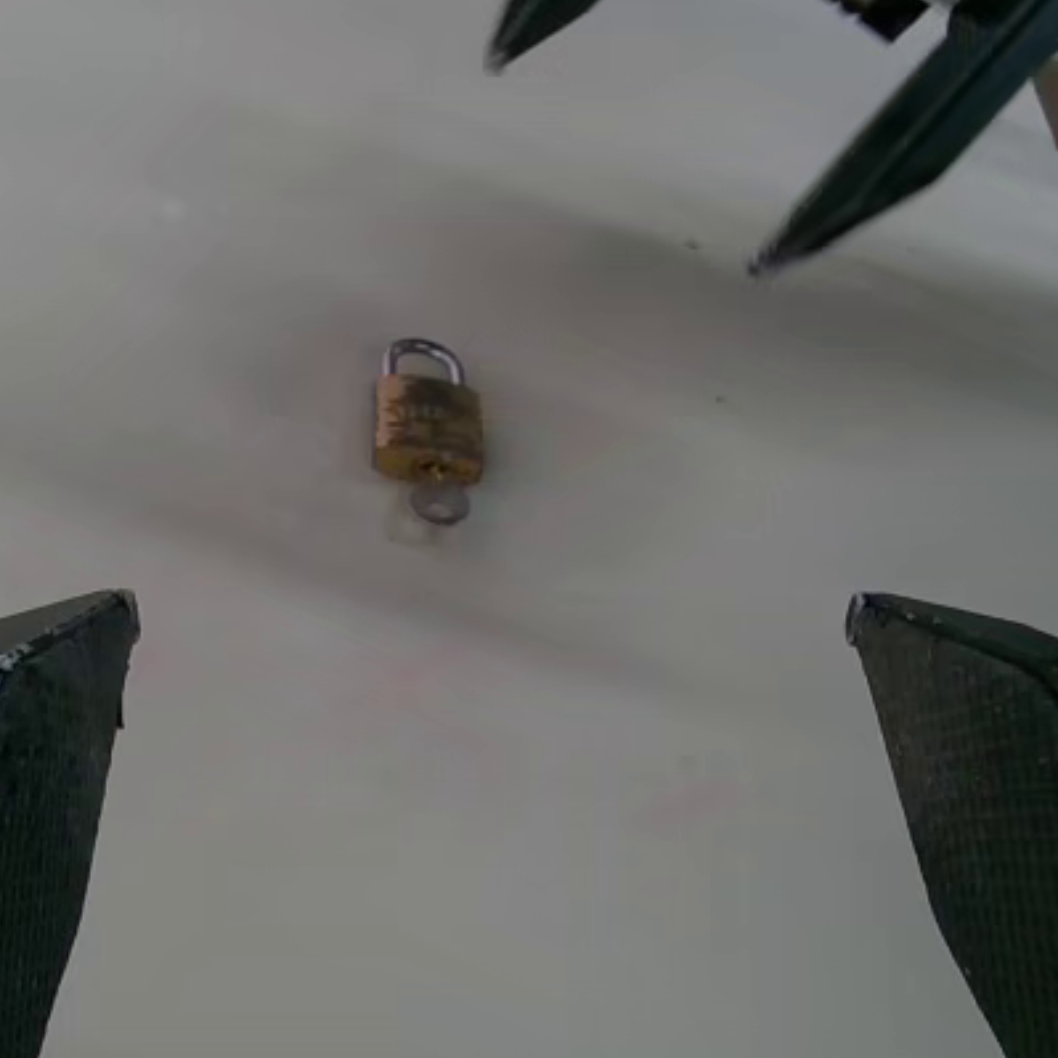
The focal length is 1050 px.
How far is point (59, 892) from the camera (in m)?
0.08
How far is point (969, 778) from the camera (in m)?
0.08
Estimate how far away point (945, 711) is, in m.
0.09
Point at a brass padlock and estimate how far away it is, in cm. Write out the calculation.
Location: (430, 438)
Edge pixels: (375, 430), (481, 430)
Apparent size = 481 − 375 = 106 px
Actual size ≈ 2.3 cm
Depth = focal length × actual size / apparent size = 1050 × 2.3 / 106 = 22.8 cm
